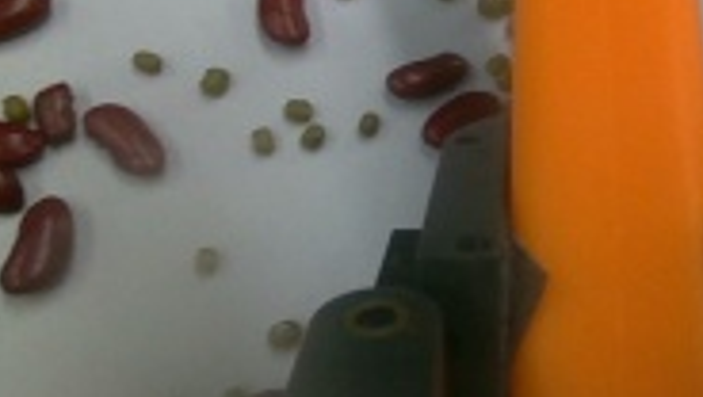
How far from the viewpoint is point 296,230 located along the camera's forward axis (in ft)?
0.488

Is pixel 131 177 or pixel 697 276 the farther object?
pixel 131 177

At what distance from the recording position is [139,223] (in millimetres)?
150

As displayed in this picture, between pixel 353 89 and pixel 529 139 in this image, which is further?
pixel 353 89

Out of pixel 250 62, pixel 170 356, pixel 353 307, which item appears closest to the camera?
pixel 353 307

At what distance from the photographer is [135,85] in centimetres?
16.1

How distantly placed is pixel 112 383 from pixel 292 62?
2.50 inches

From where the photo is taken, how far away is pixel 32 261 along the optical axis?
14.4 centimetres

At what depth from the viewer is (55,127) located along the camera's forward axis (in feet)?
0.509

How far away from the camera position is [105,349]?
0.465ft

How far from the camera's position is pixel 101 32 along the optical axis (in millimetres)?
166

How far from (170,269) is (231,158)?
22mm

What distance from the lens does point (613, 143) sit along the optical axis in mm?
80

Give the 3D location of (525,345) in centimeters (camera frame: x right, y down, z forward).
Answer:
(1.7, 1.4, 7.9)

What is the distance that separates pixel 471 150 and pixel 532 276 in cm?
2.1

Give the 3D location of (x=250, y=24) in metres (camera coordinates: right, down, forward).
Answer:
(-0.019, -0.034, 0.166)

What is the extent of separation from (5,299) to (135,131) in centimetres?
3.3

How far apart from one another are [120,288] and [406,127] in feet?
0.180

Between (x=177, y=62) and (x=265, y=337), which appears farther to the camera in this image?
(x=177, y=62)

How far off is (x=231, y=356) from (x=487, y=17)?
81 mm

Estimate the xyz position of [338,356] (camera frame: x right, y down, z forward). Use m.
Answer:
(-0.001, 0.012, 0.068)

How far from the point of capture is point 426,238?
80 millimetres

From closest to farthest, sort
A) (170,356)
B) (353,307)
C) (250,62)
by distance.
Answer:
(353,307), (170,356), (250,62)
